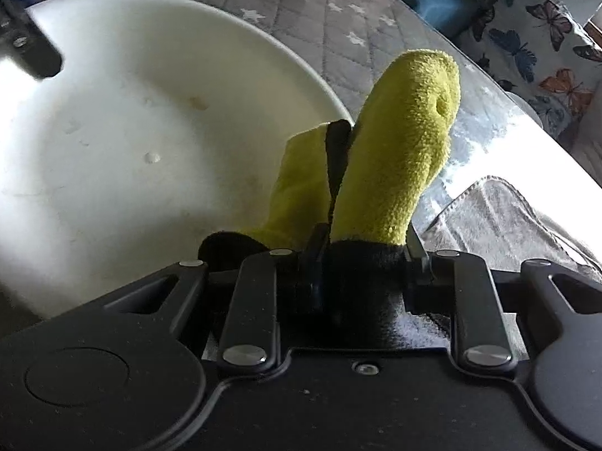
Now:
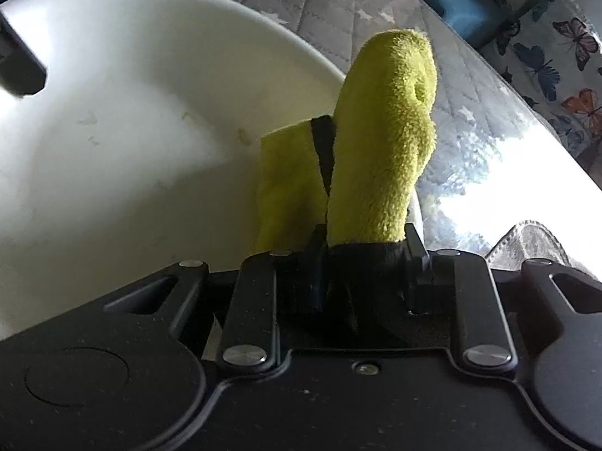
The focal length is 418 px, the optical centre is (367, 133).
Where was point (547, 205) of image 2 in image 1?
[512, 165]
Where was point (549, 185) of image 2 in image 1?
[514, 148]
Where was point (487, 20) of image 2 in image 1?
[461, 9]
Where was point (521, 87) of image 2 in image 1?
[499, 71]
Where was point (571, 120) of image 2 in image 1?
[550, 99]
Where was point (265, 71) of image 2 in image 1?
[249, 54]
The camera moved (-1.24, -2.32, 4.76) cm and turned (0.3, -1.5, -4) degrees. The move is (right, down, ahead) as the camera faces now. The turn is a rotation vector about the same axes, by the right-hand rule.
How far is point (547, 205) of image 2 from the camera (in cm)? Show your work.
Match in image 1: (512, 165)
Lens distortion: too large to triangulate
Depth by eye ≈ 38.3 cm
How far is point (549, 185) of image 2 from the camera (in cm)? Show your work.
Match in image 1: (514, 148)
Lens distortion: too large to triangulate
Depth by eye ≈ 42.0 cm
